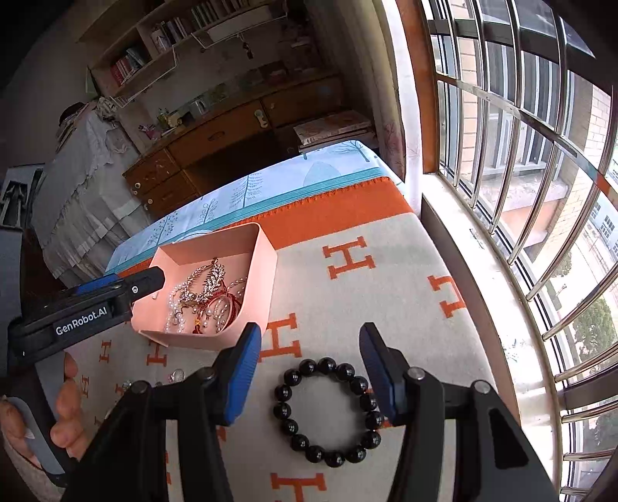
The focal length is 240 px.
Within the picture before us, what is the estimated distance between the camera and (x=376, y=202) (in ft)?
0.893

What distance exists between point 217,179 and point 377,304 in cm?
130.0

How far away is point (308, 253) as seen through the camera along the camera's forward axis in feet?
0.849

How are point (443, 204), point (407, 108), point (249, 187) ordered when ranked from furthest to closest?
point (443, 204) → point (407, 108) → point (249, 187)

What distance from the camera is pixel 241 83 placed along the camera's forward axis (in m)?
1.069

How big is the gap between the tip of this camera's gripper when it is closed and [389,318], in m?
0.090

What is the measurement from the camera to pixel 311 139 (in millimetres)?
673

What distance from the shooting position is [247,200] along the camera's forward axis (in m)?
0.368

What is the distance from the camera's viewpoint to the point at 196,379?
0.069 m

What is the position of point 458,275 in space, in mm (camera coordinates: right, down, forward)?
(442, 29, 605)

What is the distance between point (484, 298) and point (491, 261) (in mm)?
126

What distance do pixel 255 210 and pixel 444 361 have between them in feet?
1.020

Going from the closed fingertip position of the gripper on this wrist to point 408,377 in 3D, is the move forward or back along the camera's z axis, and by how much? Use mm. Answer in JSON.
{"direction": "back", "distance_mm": 58}

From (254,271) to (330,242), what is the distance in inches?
3.60

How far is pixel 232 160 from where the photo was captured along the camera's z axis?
4.194 feet

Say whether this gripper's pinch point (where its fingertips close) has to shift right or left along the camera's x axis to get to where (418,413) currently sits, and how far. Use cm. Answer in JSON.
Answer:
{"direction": "right", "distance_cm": 3.1}

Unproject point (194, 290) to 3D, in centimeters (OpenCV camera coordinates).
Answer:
(-14.9, 3.2, 27.8)

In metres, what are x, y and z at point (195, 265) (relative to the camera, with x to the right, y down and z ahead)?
(-0.163, -0.001, 0.309)

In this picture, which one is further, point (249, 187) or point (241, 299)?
point (249, 187)

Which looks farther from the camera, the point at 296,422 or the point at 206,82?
the point at 206,82

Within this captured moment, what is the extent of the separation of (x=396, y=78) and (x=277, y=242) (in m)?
0.467

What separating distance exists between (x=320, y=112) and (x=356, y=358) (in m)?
0.975

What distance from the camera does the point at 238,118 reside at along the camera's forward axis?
821 mm

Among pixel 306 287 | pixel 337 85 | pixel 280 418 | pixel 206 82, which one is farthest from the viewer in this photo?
pixel 206 82

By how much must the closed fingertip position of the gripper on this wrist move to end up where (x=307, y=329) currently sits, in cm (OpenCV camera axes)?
(-0.3, 2.1, 7.9)

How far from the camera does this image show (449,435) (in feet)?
0.387
